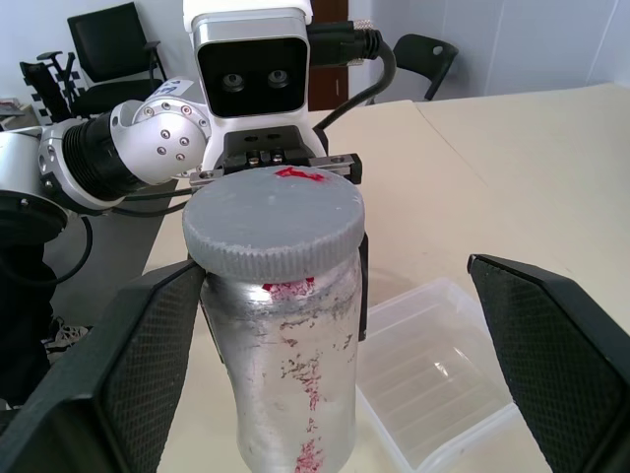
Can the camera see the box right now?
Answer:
Yes.
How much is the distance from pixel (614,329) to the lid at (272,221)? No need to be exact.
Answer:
69 mm.
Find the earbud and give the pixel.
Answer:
I don't see any earbud in this image.
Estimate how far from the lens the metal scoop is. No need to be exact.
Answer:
I can't tell, because I don't see any metal scoop.
